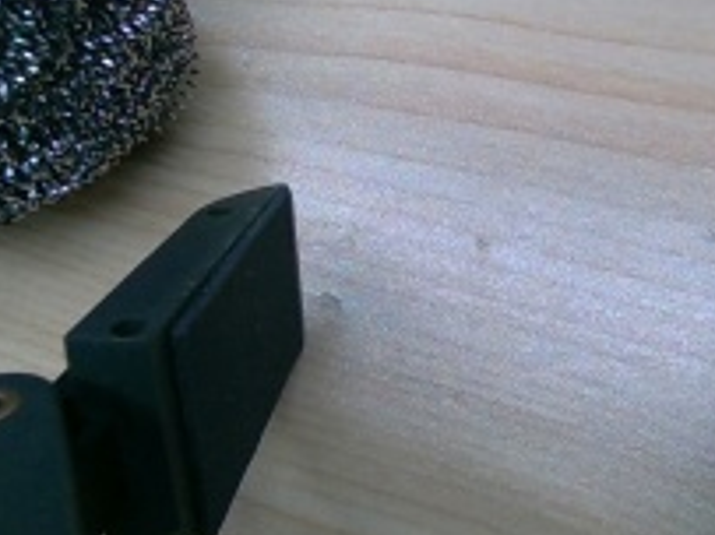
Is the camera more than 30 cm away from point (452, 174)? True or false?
false
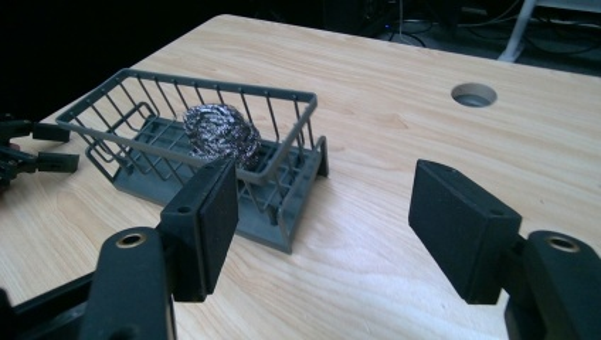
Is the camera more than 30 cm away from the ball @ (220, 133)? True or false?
false
